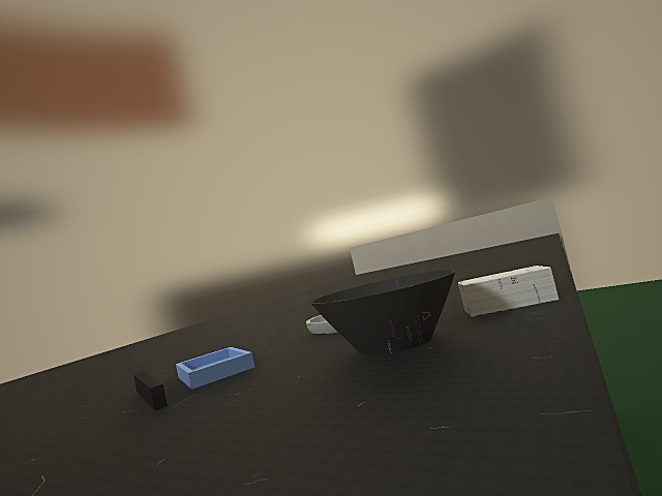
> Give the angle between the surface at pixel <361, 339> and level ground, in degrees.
about 57 degrees
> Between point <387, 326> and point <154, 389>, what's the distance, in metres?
about 0.195 m
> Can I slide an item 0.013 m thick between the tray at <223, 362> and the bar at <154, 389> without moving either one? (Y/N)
Y
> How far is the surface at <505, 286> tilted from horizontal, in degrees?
about 90 degrees
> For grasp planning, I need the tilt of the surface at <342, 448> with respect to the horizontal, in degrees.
about 0 degrees
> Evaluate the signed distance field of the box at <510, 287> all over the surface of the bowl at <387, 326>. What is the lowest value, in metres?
about 0.031 m
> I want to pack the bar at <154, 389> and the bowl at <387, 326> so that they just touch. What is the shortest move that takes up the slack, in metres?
about 0.138 m
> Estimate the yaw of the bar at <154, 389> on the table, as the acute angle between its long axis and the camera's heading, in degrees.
about 35 degrees
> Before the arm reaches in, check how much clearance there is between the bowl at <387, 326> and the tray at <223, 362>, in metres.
about 0.084 m
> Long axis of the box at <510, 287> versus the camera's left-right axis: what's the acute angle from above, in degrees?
about 10 degrees
